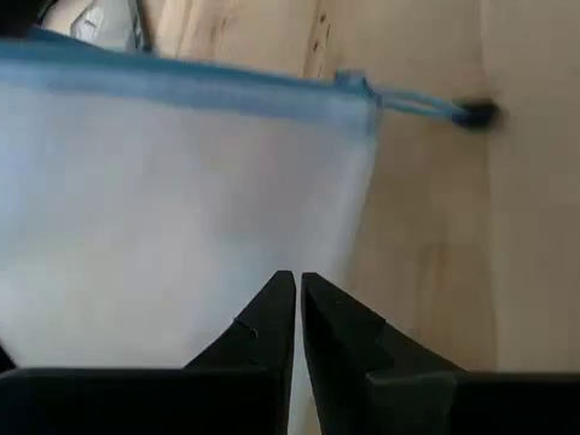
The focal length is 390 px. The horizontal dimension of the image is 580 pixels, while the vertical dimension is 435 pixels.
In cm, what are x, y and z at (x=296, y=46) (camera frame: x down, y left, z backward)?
(-10.8, -0.4, -24.9)

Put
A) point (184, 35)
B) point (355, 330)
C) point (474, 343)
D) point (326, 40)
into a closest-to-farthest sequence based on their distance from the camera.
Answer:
point (355, 330) → point (474, 343) → point (326, 40) → point (184, 35)

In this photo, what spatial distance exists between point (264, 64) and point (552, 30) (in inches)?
6.18

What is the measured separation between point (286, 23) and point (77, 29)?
327 mm

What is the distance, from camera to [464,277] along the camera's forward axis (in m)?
0.15

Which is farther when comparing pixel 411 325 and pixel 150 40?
pixel 150 40

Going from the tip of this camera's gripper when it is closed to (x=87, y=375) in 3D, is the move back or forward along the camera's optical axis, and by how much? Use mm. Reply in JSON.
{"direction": "back", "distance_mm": 77}

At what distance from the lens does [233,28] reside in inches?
11.51

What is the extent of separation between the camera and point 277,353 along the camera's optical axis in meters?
0.06

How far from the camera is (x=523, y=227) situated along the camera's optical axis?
0.15m

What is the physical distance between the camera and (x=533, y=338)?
0.14 m

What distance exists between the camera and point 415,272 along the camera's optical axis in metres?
0.16

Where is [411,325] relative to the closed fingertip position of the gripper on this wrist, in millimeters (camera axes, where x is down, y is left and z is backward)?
(23, -46, -48)

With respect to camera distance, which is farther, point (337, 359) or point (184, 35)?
point (184, 35)

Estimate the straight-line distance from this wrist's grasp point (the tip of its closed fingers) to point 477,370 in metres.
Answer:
0.08

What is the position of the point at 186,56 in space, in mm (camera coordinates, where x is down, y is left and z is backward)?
(-132, 85, -314)

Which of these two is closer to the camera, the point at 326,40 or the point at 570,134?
the point at 570,134

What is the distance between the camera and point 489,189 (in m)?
0.16

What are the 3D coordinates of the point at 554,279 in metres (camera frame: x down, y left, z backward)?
(0.021, -0.090, -0.140)

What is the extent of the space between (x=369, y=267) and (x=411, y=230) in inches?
0.95

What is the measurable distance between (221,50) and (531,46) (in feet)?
0.66

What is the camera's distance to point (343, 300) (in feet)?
0.28

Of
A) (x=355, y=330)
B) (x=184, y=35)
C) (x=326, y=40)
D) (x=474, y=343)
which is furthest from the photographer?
(x=184, y=35)

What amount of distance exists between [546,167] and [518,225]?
2.5 cm

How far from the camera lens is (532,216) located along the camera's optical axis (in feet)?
0.49

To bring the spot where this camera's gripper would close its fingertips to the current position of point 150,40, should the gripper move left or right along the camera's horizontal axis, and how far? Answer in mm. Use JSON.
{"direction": "left", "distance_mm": 133}

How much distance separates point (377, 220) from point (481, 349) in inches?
2.58
